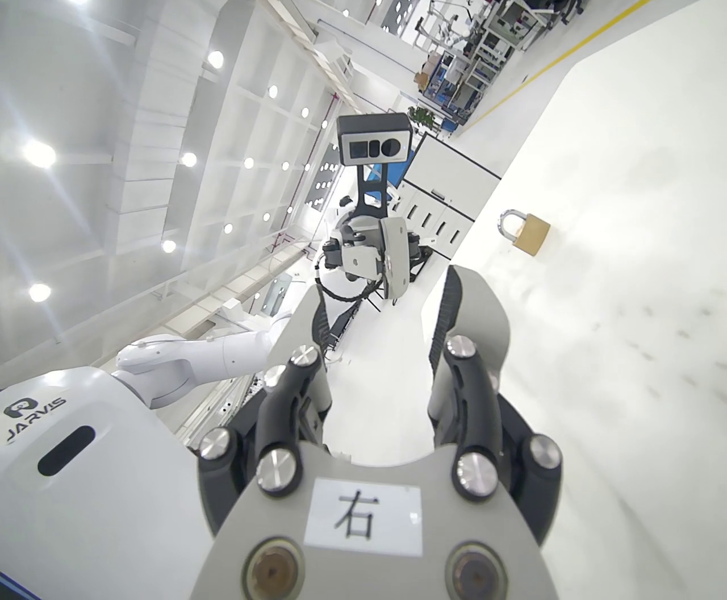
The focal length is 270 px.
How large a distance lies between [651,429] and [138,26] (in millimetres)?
5761

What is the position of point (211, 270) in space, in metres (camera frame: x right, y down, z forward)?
(-3.621, -0.326, 6.504)

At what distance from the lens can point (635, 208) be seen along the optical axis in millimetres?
214

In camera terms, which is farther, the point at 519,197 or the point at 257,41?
the point at 257,41

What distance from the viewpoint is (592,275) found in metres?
0.232

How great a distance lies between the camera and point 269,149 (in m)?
6.427

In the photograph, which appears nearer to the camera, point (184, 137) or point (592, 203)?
point (592, 203)

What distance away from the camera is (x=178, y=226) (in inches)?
211.61

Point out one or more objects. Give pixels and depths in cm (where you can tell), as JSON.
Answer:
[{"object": "desk", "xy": [624, 284], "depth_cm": 19.4}, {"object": "silvery shackle", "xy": [511, 212]}]

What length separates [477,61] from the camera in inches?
224.04

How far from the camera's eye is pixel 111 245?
14.275 ft

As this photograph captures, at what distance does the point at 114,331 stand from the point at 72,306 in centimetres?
94.6

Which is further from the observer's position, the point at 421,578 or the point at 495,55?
the point at 495,55

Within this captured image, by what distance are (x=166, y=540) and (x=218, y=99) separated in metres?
6.240

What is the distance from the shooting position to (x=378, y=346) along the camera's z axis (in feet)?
11.927

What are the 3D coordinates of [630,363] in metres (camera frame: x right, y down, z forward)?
(0.172, 0.051, 0.163)

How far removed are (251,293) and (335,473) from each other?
311.04 inches

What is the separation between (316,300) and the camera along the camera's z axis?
12.6cm
